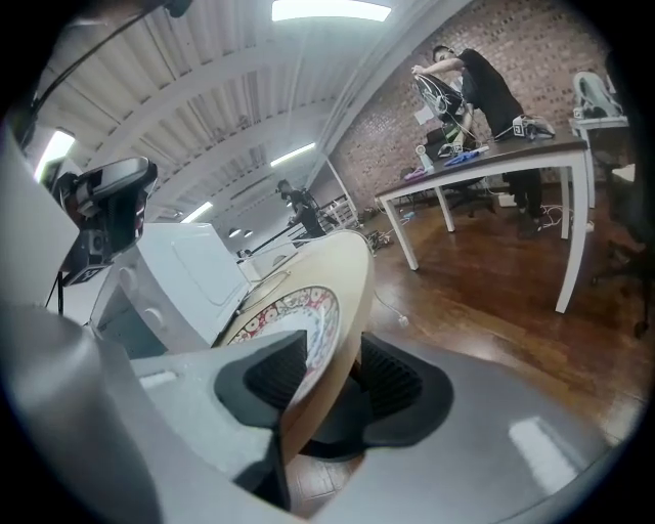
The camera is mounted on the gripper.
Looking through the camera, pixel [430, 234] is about 154 cm away.
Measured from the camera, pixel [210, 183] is 283 cm away.
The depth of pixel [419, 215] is 220 cm.
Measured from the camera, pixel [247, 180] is 370 cm away.
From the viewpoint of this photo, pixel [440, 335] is 66 cm away.
